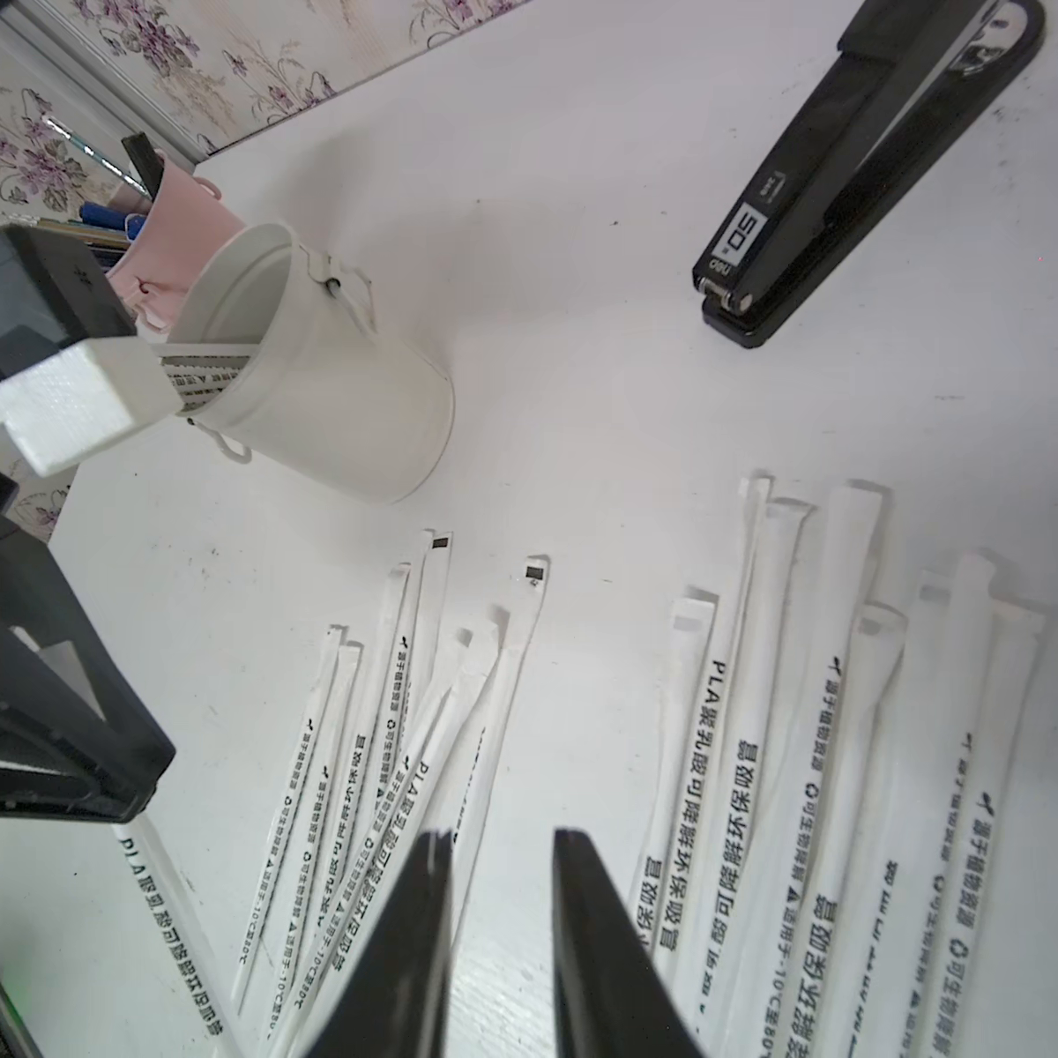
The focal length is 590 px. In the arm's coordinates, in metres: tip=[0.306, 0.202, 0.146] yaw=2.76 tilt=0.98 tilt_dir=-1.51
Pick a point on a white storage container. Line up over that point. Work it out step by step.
White storage container: pixel (332, 394)
Going straight down, the gripper lands at: (710, 824)
Gap right in the picture ≈ -0.127 m
Gap up in the picture ≈ 0.163 m
Picture right, in the arm's axes = (cos(yaw), sin(yaw)) = (cos(2.76), sin(2.76)) = (-0.928, 0.372)
Picture up, in the arm's axes = (-sin(yaw), cos(yaw)) = (-0.372, -0.928)
Move = gap right * picture right + gap up * picture up = -0.127 * (-0.928, 0.372) + 0.163 * (-0.372, -0.928) = (0.057, -0.199) m
Target = tip + move = (0.306, 0.202) + (0.057, -0.199) = (0.363, 0.003) m
Distance to move = sqrt(0.057^2 + (-0.199)^2) = 0.207 m
Already lined up (within 0.02 m)? 0.207 >= 0.02, so no
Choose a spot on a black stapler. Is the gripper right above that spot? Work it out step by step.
Black stapler: pixel (853, 153)
Going straight down, the gripper lands at: (710, 824)
Gap right in the picture ≈ 0.085 m
Gap up in the picture ≈ 0.205 m
Picture right, in the arm's axes = (cos(yaw), sin(yaw)) = (cos(2.76), sin(2.76)) = (-0.928, 0.372)
Picture up, in the arm's axes = (-sin(yaw), cos(yaw)) = (-0.372, -0.928)
Move = gap right * picture right + gap up * picture up = 0.085 * (-0.928, 0.372) + 0.205 * (-0.372, -0.928) = (-0.155, -0.159) m
Target = tip + move = (0.306, 0.202) + (-0.155, -0.159) = (0.151, 0.043) m
Distance to move = sqrt((-0.155)^2 + (-0.159)^2) = 0.222 m
Lined up (within 0.02 m)? 0.222 >= 0.02, so no
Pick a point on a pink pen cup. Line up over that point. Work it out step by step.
Pink pen cup: pixel (188, 230)
Going straight down, the gripper lands at: (710, 824)
Gap right in the picture ≈ -0.265 m
Gap up in the picture ≈ 0.318 m
Picture right, in the arm's axes = (cos(yaw), sin(yaw)) = (cos(2.76), sin(2.76)) = (-0.928, 0.372)
Picture up, in the arm's axes = (-sin(yaw), cos(yaw)) = (-0.372, -0.928)
Move = gap right * picture right + gap up * picture up = -0.265 * (-0.928, 0.372) + 0.318 * (-0.372, -0.928) = (0.128, -0.394) m
Target = tip + move = (0.306, 0.202) + (0.128, -0.394) = (0.434, -0.192) m
Distance to move = sqrt(0.128^2 + (-0.394)^2) = 0.414 m
Already lined up (within 0.02 m)? 0.414 >= 0.02, so no
